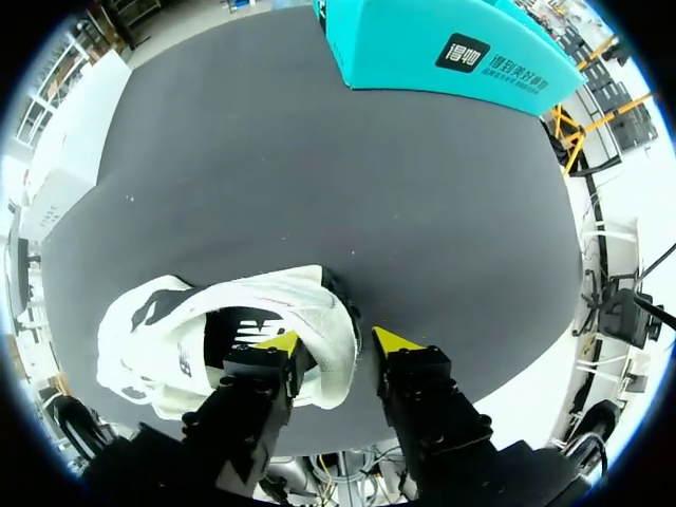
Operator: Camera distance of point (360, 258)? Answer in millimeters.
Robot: 201 mm
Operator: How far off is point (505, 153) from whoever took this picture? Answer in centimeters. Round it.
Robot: 23 cm
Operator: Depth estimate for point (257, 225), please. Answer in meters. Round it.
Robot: 0.20 m
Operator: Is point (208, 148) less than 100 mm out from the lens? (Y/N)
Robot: N
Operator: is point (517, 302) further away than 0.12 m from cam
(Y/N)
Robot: Y
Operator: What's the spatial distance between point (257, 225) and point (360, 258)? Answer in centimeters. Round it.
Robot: 10 cm
